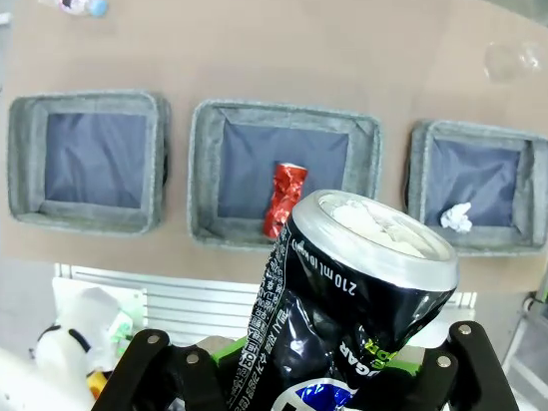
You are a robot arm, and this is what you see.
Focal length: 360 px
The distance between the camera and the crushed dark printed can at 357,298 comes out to 0.086 m.
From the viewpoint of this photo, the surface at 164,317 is 0.794 m away.
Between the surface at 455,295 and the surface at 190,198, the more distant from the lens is the surface at 455,295.
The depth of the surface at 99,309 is 0.718 m.
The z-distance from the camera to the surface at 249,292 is 0.791 m.
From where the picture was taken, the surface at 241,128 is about 0.581 m away.
